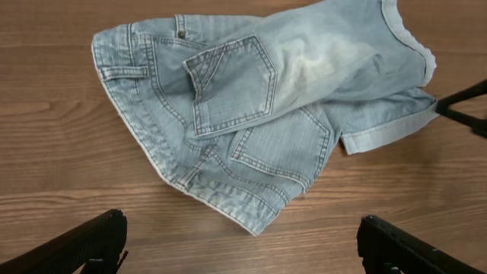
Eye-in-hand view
The approach-axis offset between the TCP and the denim hem @ (367, 140) is 29.0 centimetres.
The approach-axis offset between the TCP and the denim garment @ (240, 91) is 26.2 centimetres.
To grasp the denim hem @ (367, 140), the jaws have to slide right.
